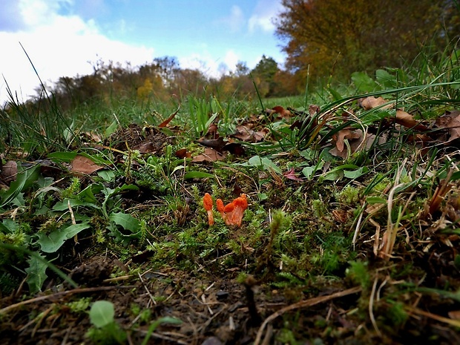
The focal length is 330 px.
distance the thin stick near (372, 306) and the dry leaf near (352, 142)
approximately 23.4 cm

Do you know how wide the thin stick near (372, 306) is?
approximately 0.3 cm

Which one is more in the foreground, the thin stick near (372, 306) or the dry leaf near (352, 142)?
the thin stick

